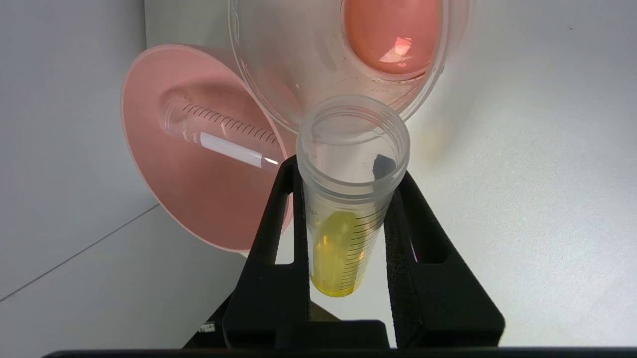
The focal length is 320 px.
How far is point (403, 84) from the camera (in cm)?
20.9
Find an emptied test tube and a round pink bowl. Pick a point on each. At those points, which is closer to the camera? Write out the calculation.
Emptied test tube: pixel (211, 130), depth ~ 23.8 cm
Round pink bowl: pixel (209, 188), depth ~ 28.4 cm
Depths: 23.8 < 28.4
Closer: emptied test tube
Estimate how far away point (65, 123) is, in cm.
26.6
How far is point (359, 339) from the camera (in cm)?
6.0
